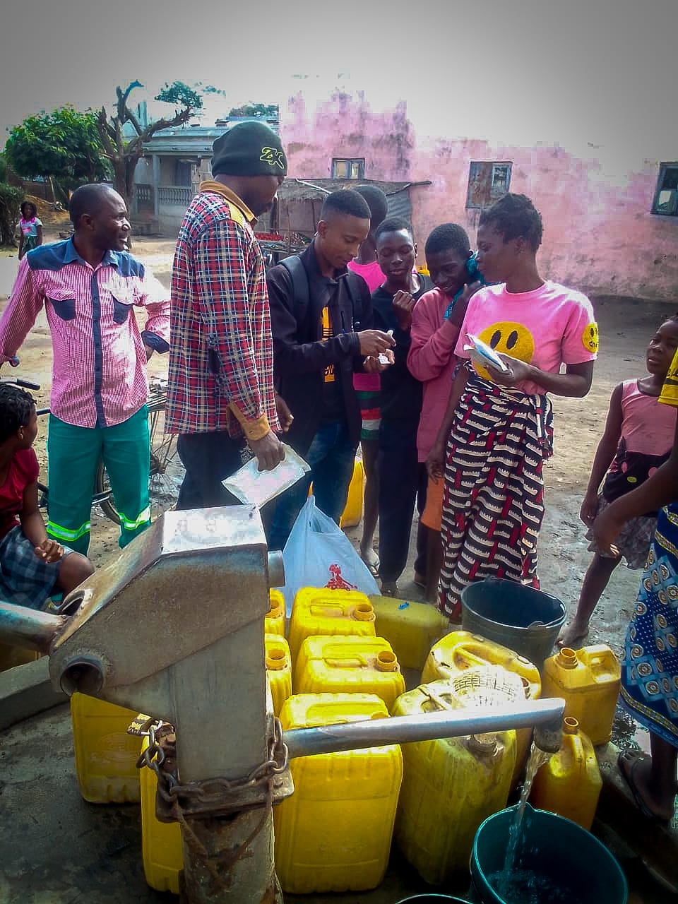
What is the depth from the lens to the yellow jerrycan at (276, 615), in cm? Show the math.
Edges: (275, 589), (275, 635)
True span across the line of sight ≈ 16.7 cm
Span in the image = 635 - 589 = 46 px
Focal length ≈ 630 px
Depth = focal length · true span / span in the image = 630 · 16.7 / 46 = 228.7 cm
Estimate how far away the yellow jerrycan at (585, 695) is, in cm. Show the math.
Edges: (596, 645), (596, 747)
True span across the line of sight ≈ 36.2 cm
Span in the image = 747 - 645 = 102 px
Depth = focal length · true span / span in the image = 630 · 36.2 / 102 = 223.6 cm
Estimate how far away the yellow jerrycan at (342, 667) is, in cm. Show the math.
Edges: (294, 666), (405, 683)
True span across the line of sight ≈ 36.7 cm
Span in the image = √((405 - 294)² + (683 - 666)²) = 112 px
Depth = focal length · true span / span in the image = 630 · 36.7 / 112 = 206.4 cm
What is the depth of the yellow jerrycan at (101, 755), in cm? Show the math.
Edges: (98, 699), (107, 804)
True span across the line of sight ≈ 32.8 cm
Span in the image = √((107 - 98)² + (804 - 699)²) = 105 px
Depth = focal length · true span / span in the image = 630 · 32.8 / 105 = 196.8 cm
